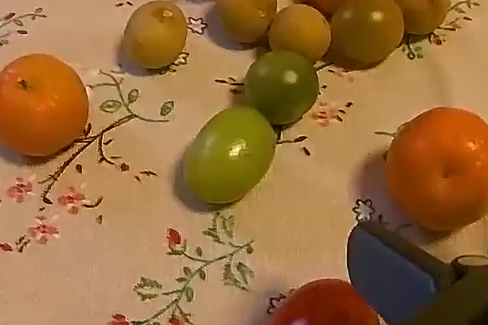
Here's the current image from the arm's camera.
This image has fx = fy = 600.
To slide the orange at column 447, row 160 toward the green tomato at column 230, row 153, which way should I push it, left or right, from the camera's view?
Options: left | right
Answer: left
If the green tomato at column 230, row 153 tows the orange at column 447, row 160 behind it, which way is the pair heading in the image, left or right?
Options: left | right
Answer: left
